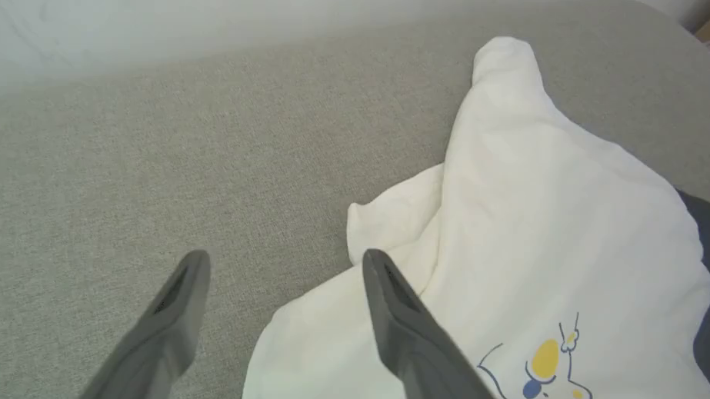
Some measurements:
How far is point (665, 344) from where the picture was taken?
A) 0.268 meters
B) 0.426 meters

A

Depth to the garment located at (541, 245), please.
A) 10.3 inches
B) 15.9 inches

A

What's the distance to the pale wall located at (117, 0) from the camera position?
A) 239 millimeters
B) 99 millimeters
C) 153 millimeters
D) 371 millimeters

D

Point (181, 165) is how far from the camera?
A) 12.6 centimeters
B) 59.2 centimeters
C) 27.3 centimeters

C

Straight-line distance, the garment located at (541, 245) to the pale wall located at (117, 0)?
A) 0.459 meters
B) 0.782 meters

A

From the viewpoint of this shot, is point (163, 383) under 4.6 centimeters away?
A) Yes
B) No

B

